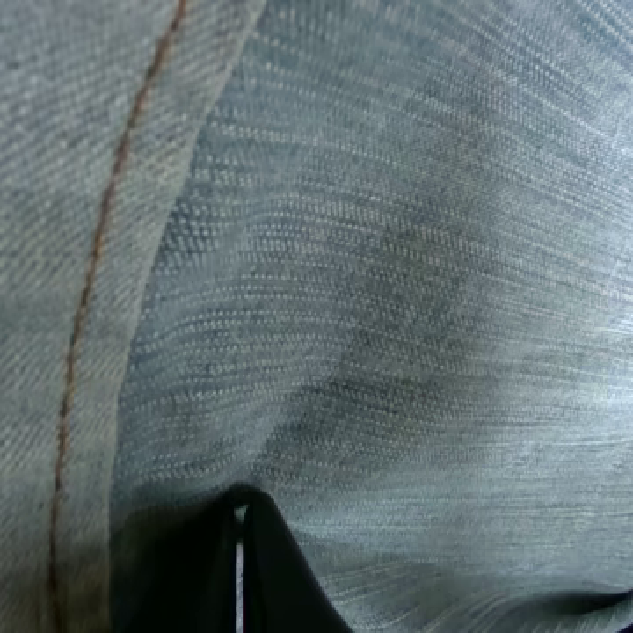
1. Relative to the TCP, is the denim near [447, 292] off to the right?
yes
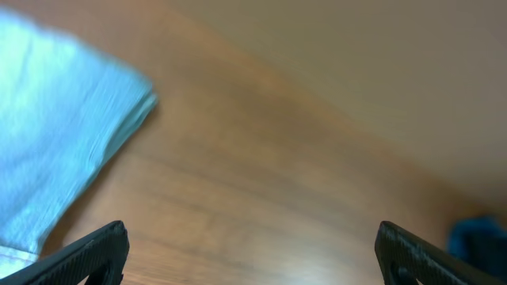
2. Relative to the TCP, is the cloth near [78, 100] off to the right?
no
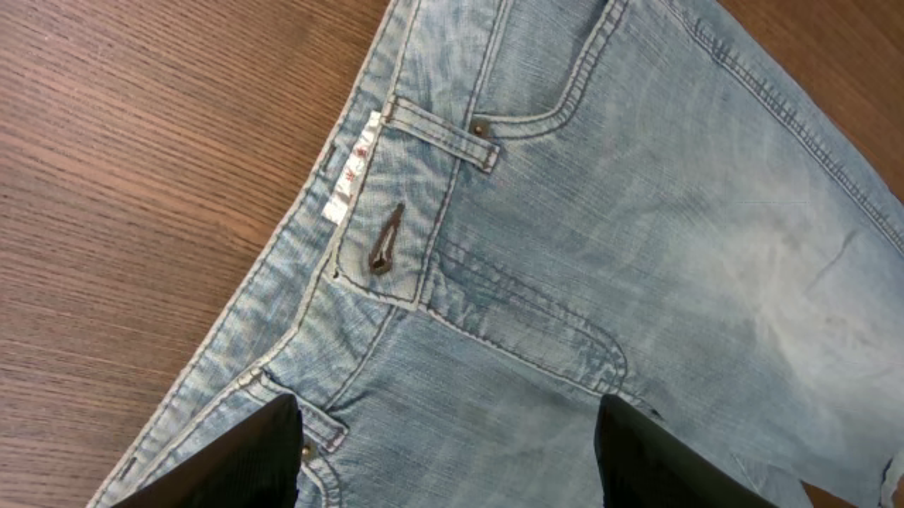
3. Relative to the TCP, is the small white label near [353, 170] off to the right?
no
